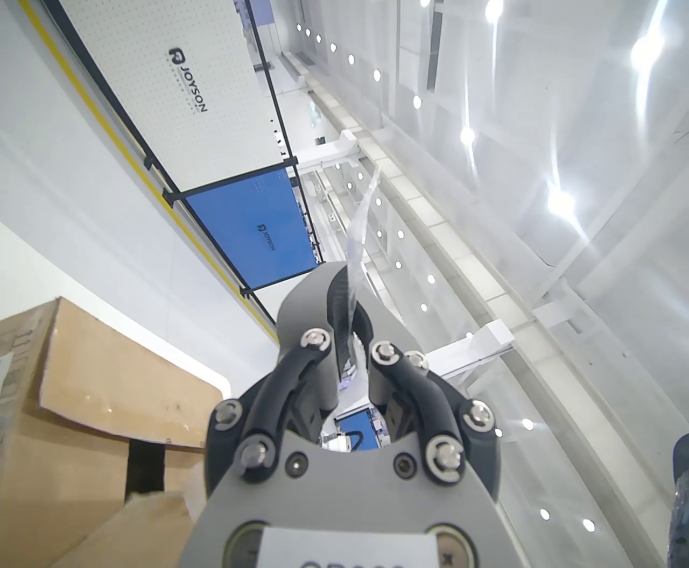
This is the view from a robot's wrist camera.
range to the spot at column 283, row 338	95 millimetres
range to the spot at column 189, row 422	337 millimetres
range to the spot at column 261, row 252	2967 millimetres
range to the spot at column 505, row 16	2962 millimetres
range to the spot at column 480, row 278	5194 millimetres
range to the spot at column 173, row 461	286 millimetres
